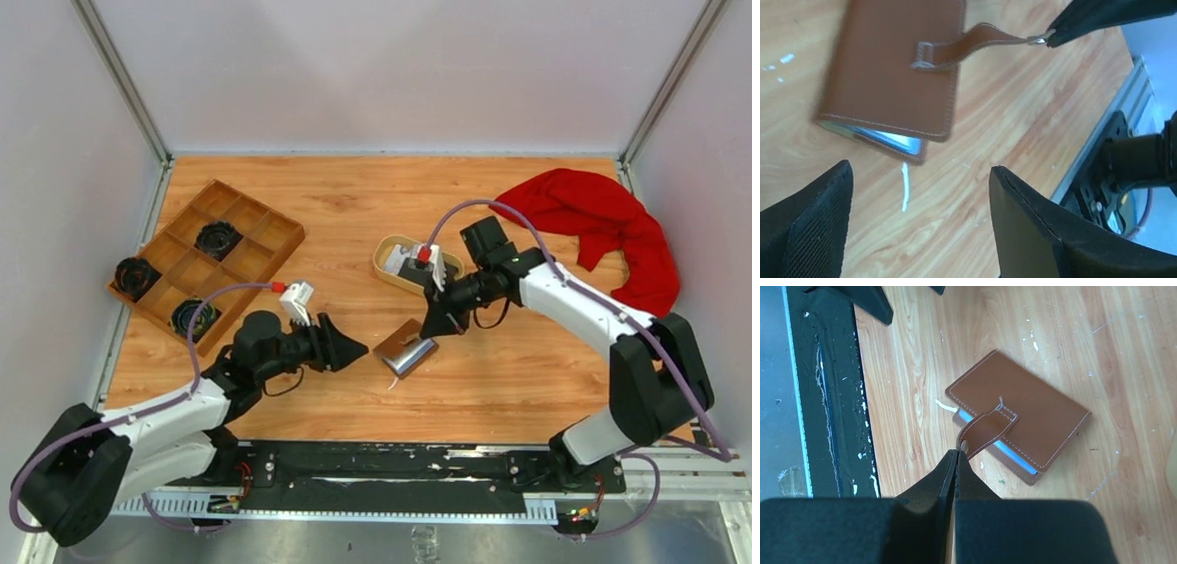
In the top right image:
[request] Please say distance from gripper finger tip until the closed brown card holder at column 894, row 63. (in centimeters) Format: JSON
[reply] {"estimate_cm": 9.7}
